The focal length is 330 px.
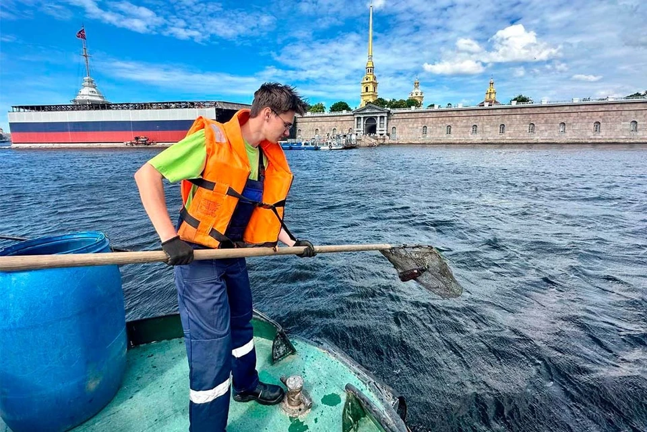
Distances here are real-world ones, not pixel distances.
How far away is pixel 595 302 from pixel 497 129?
73.5 metres

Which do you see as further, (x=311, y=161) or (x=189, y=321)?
(x=311, y=161)

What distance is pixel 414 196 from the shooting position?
51.9 ft

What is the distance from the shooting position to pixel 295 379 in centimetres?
243

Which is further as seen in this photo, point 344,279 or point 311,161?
point 311,161

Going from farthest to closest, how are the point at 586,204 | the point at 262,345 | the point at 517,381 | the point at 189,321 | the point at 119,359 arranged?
the point at 586,204 → the point at 517,381 → the point at 262,345 → the point at 119,359 → the point at 189,321

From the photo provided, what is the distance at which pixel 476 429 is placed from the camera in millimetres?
3371

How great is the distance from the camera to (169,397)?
98.8 inches

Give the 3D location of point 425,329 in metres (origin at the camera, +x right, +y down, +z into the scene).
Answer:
(1.52, 1.69, 4.96)

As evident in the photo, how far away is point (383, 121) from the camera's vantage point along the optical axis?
7969cm

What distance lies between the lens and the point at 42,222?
35.6 ft

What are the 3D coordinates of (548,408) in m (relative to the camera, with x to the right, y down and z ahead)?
(2.43, 2.07, 3.59)

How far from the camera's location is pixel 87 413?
229cm

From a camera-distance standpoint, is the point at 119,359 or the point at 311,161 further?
the point at 311,161

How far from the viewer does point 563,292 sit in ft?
19.5

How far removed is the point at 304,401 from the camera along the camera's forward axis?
243 centimetres

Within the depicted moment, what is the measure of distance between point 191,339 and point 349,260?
228 inches

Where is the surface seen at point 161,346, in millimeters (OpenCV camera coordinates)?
(-1499, 1206, 3084)

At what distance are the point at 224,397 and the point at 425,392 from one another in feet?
8.59

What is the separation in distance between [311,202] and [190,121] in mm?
54724

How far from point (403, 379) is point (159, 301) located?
4.40 m

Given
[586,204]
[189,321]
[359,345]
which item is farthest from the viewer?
[586,204]

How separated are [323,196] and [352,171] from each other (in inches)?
479
